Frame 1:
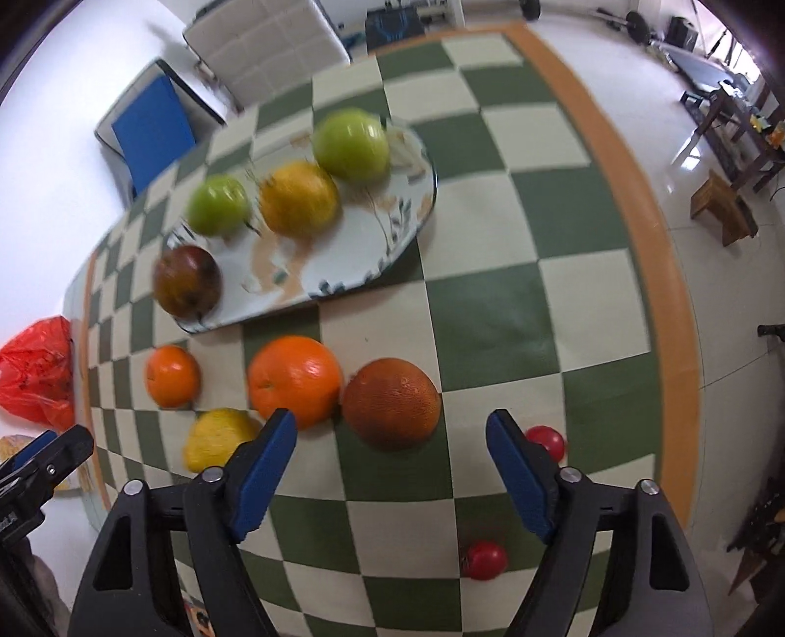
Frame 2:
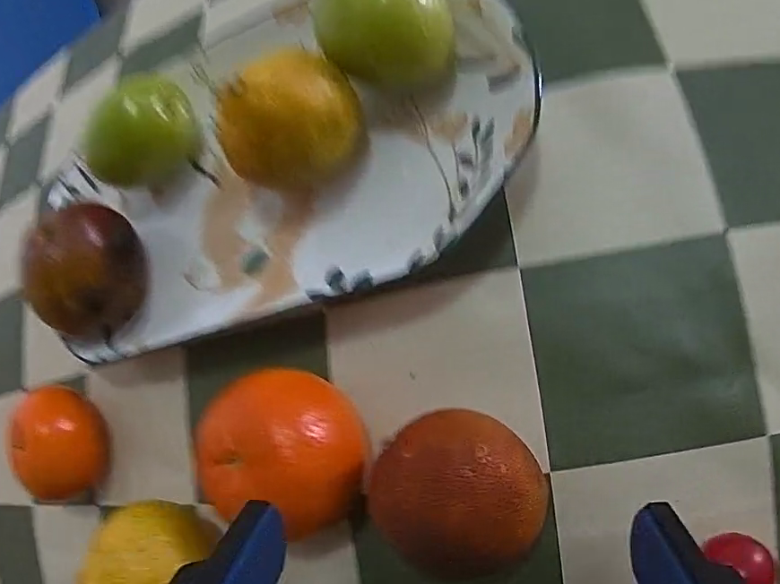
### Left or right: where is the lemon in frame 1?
left

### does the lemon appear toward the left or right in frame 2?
left

